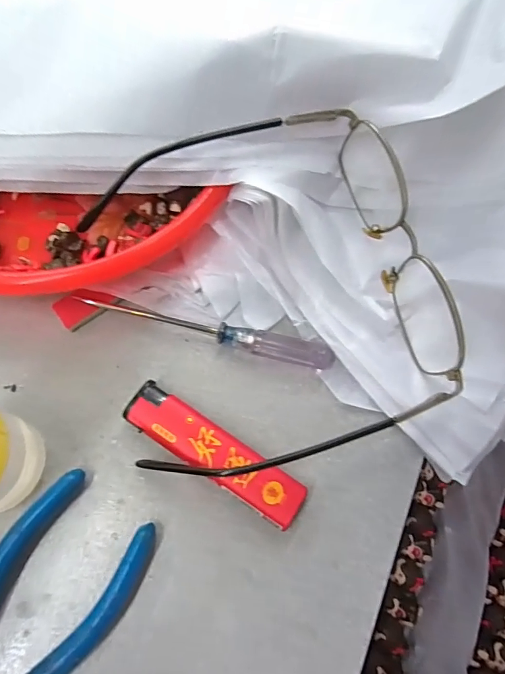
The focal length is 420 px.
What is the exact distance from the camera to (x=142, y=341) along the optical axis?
19.2 cm

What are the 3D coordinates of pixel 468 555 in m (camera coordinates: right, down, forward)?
(0.182, 0.184, 0.353)

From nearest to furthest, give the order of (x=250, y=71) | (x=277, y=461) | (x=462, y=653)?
(x=277, y=461) < (x=250, y=71) < (x=462, y=653)

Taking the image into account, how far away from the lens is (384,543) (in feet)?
0.541

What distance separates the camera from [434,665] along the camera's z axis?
1.051 feet

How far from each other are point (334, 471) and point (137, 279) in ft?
0.403

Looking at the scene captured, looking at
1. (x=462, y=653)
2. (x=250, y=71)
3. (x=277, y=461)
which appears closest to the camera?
(x=277, y=461)

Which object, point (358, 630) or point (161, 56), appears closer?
point (358, 630)

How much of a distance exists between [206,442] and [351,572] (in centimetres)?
7.4

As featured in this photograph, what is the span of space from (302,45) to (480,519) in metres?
0.386

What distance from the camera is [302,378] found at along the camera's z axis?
19.0 cm

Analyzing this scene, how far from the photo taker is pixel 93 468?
170mm

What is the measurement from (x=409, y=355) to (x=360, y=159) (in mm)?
98

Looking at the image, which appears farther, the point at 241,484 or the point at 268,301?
the point at 268,301

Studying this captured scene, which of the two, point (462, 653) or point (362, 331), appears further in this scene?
point (462, 653)

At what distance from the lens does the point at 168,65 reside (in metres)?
0.189

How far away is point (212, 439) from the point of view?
166 millimetres

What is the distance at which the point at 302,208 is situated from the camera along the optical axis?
188 millimetres

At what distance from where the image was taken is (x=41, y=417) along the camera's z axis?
0.579 feet

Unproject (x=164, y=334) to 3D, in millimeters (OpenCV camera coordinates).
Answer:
(-41, -1, 194)

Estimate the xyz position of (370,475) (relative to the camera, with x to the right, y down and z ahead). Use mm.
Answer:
(49, 58, 175)

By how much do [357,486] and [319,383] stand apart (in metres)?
0.046
